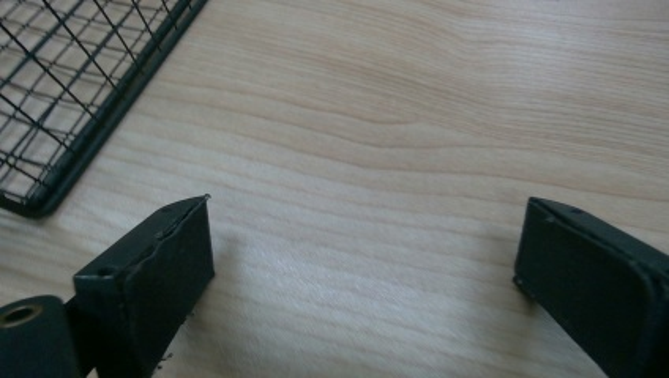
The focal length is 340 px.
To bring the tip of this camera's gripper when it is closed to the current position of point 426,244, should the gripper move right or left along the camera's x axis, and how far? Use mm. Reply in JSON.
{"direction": "right", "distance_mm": 19}

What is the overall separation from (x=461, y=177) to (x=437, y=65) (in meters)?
0.05

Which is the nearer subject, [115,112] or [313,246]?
[313,246]

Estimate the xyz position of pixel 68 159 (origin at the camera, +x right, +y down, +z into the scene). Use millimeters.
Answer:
(-88, -10, 113)

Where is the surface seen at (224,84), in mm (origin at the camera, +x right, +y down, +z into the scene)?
(-41, -40, 129)

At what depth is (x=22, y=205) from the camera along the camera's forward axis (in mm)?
101

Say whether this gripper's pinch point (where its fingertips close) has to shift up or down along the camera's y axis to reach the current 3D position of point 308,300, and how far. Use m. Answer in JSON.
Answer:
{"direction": "down", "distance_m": 0.024}

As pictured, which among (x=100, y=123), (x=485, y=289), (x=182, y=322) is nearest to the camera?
(x=182, y=322)

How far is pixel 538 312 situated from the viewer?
9.3 cm

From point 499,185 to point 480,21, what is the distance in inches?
3.07

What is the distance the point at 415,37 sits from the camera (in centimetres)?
14.0

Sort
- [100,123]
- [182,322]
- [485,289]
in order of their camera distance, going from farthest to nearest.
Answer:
[100,123], [485,289], [182,322]

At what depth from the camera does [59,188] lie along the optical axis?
109mm

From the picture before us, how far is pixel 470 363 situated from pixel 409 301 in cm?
2.1

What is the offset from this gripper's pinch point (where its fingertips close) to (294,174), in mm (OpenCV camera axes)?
(-22, -11, 0)

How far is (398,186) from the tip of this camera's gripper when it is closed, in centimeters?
1.4

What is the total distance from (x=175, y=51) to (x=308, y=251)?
0.10 meters

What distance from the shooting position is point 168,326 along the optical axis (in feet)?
0.22

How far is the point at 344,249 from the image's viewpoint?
0.333 feet

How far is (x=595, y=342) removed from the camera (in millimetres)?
64

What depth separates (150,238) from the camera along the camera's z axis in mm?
65

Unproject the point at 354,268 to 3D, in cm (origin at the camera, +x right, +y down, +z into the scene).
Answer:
(0.6, 2.3, 9.9)

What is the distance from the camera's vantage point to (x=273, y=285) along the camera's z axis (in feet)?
0.32

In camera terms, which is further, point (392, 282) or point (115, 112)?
point (115, 112)

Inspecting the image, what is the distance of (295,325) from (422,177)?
6.0cm

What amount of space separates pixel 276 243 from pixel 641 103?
0.14 metres
